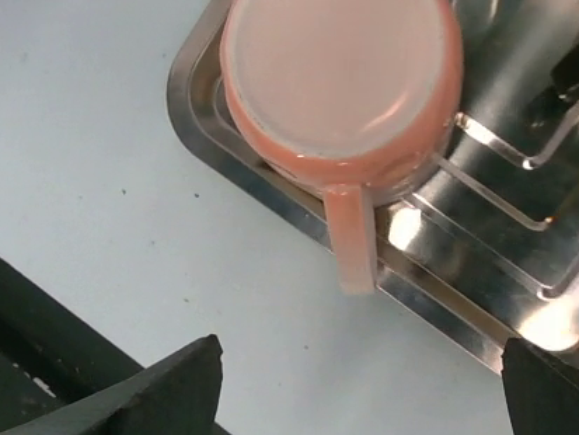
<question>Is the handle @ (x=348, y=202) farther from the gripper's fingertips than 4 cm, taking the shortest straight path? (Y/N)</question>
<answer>Y</answer>
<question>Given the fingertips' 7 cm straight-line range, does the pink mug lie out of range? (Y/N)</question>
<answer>Y</answer>
